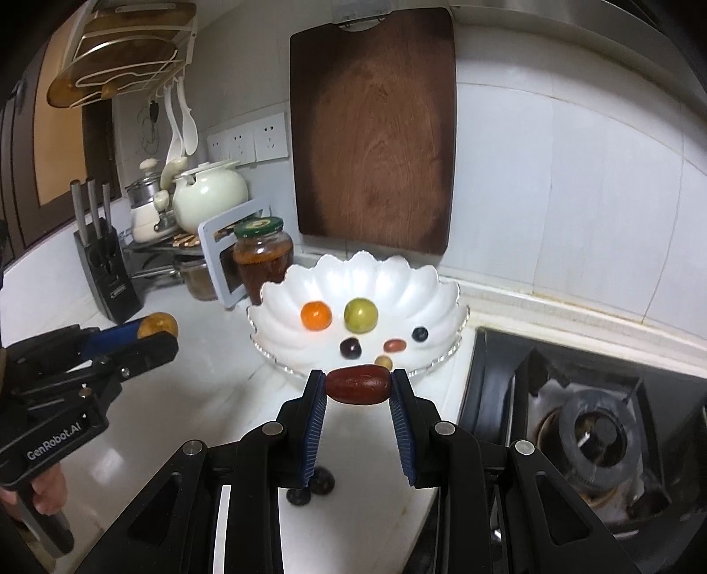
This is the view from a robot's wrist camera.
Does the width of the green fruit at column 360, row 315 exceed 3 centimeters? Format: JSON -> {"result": true}
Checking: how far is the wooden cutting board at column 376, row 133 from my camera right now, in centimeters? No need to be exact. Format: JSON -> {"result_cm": 34}
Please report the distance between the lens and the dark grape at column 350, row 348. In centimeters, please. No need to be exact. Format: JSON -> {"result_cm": 33}
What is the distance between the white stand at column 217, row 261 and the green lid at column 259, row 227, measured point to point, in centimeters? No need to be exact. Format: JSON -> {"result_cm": 9}
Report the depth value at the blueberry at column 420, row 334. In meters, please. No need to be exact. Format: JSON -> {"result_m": 0.36}
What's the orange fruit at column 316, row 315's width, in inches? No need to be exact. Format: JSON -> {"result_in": 2}
